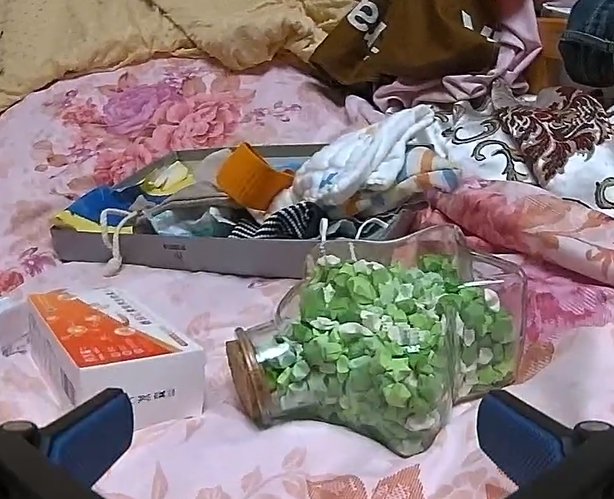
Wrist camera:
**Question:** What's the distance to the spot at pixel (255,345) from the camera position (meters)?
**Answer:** 0.278

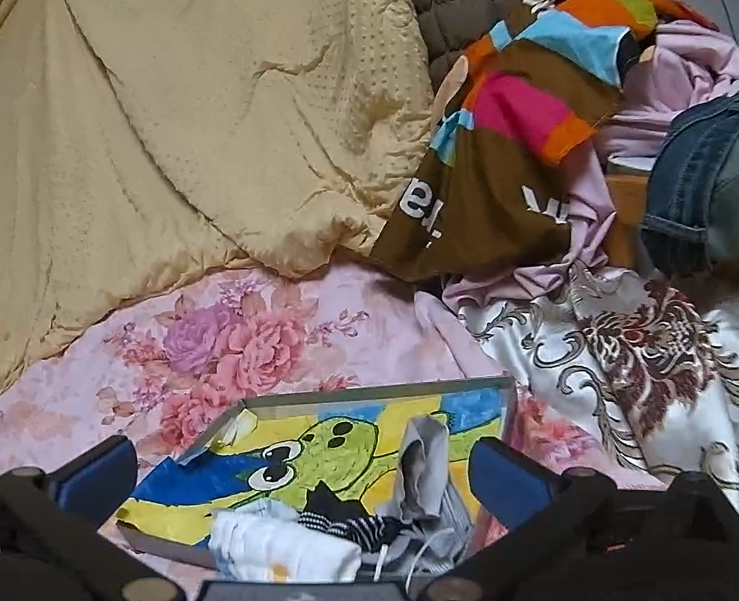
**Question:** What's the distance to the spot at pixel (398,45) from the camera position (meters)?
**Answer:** 0.790

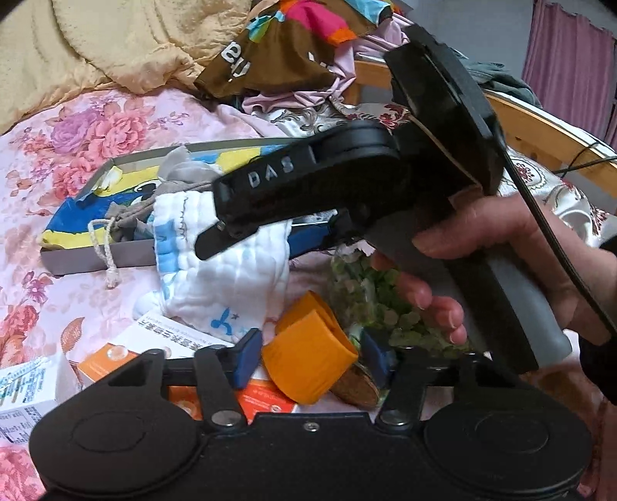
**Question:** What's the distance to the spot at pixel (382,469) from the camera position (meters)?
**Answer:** 0.044

